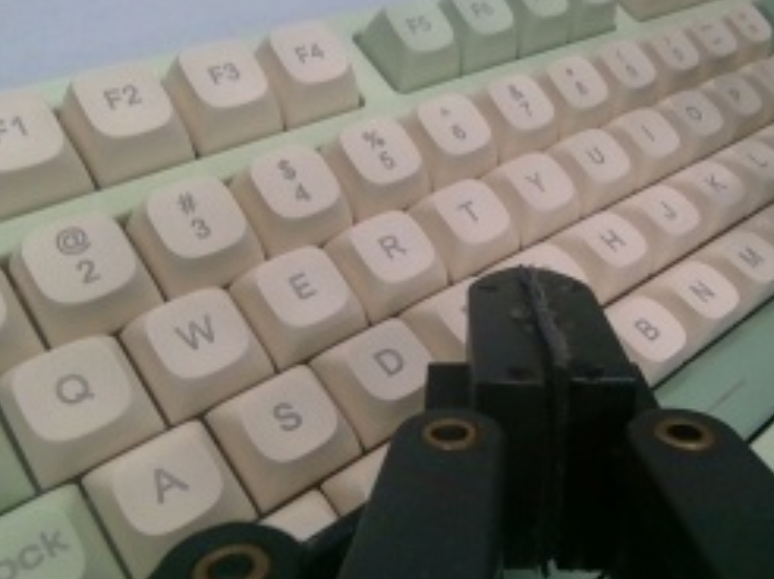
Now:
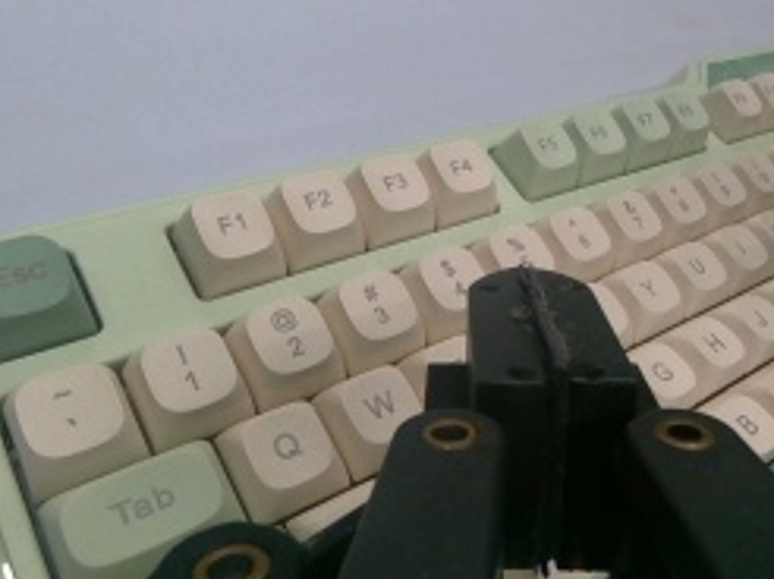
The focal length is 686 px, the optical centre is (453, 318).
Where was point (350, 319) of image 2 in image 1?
[159, 235]
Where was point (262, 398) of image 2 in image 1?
[50, 334]
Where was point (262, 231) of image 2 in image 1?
[48, 136]
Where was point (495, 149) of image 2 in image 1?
[359, 35]
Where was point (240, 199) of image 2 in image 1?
[18, 101]
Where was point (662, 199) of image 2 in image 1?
[556, 83]
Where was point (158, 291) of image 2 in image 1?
out of view
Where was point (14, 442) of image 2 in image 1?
out of view
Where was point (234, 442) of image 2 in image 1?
[7, 388]
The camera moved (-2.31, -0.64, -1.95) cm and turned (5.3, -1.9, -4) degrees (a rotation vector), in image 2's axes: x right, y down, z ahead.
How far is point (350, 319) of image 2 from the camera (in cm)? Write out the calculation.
Match in image 1: (159, 235)
Lens distortion: small
With the camera's turn undone = (159, 235) rotated by (-5.3, 1.9, 4) degrees = (192, 280)
Parallax in x = 192 − 350 = -158 px
Pixels from centre = 192 − 453 = -261 px
Depth = (focal length × move right − pixels from centre × move ahead) ÷ parallax = (686 × (-2.31) − (-261) × (-1.95)) ÷ (-158) = (-1584.66 − 508.95) ÷ (-158) = -2093.61 ÷ (-158) = 13.3 cm
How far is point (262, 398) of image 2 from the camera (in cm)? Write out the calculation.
Match in image 1: (50, 334)
Lens distortion: small
With the camera's turn undone = (50, 334) rotated by (-5.3, 1.9, 4) degrees = (76, 370)
Parallax in x = 76 − 262 = -186 px
Pixels from centre = 76 − 453 = -377 px
Depth = (focal length × move right − pixels from centre × move ahead) ÷ parallax = (686 × (-2.31) − (-377) × (-1.95)) ÷ (-186) = (-1584.66 − 735.15) ÷ (-186) = -2319.81 ÷ (-186) = 12.5 cm
